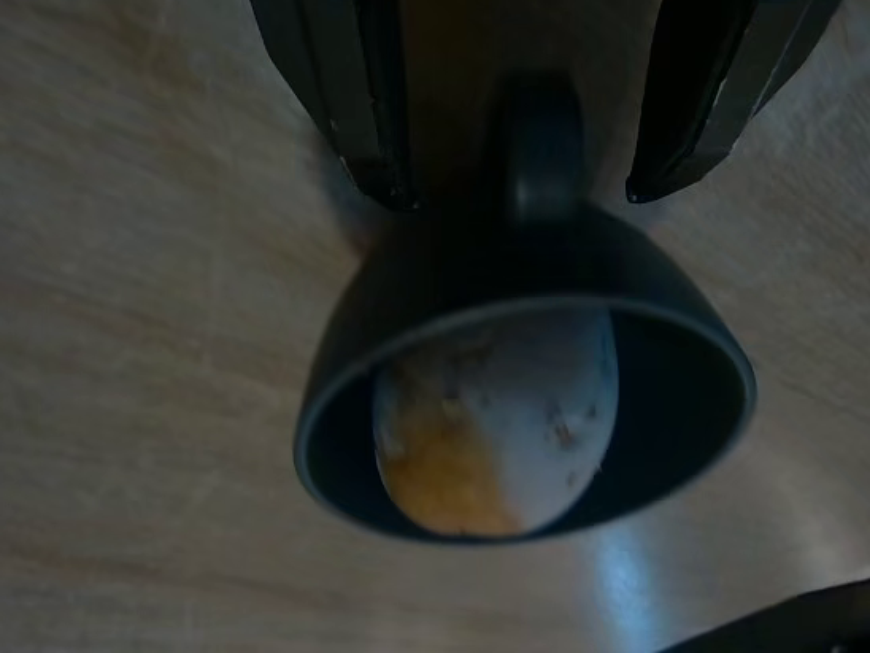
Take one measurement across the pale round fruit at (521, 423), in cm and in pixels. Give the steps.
Physical size ≈ 5.4 cm
Opposite edges: (375, 441), (614, 413)
Apparent size = √((614 - 375)² + (441 - 413)²) = 241 px
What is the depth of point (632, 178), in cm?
11.5
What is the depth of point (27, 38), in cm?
11.3
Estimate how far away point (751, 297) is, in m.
0.188
